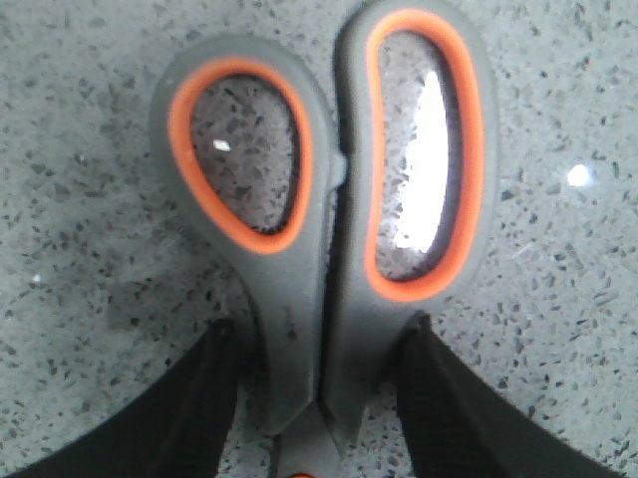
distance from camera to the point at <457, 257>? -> 11.8 centimetres
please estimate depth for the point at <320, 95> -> 11.2 centimetres
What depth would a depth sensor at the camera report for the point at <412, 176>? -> 12.0 centimetres
